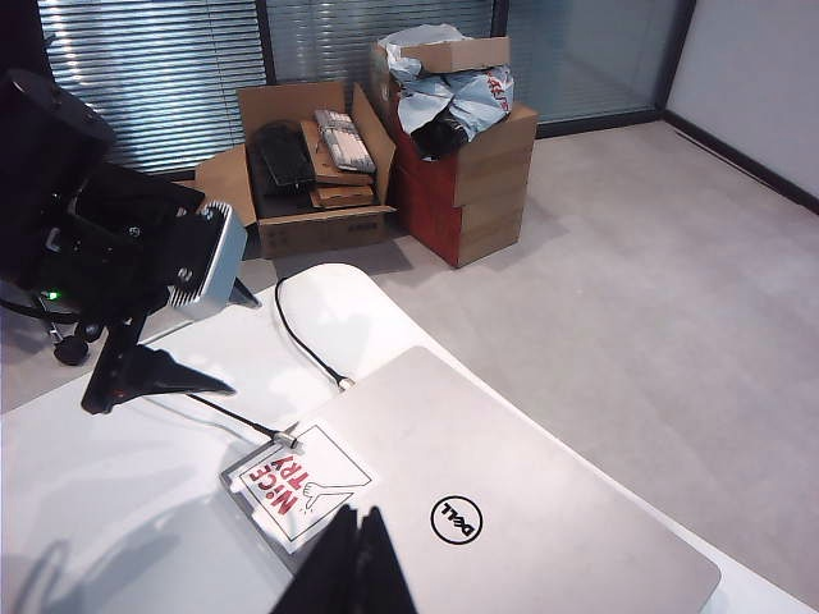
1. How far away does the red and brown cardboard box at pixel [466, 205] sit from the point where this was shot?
about 68.4 inches
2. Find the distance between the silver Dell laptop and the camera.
about 18.0 inches
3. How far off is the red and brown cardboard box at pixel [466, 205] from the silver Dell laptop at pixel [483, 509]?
about 53.7 inches
